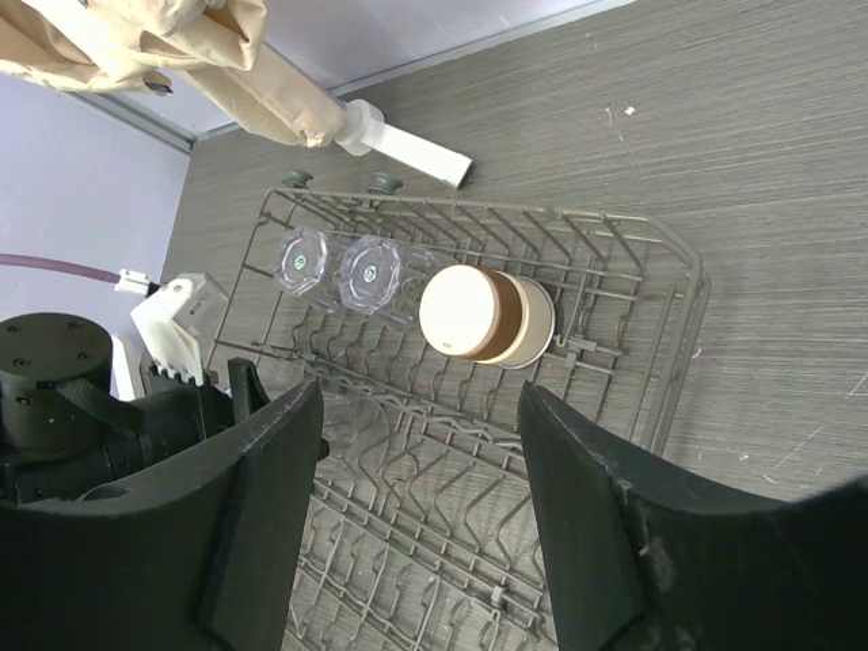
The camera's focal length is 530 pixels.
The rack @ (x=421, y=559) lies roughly 35.3 centimeters from the fingertips.
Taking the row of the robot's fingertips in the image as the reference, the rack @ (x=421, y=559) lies below it.
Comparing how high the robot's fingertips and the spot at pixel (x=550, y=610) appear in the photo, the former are higher.
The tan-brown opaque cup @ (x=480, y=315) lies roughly 21.9 centimeters from the fingertips.
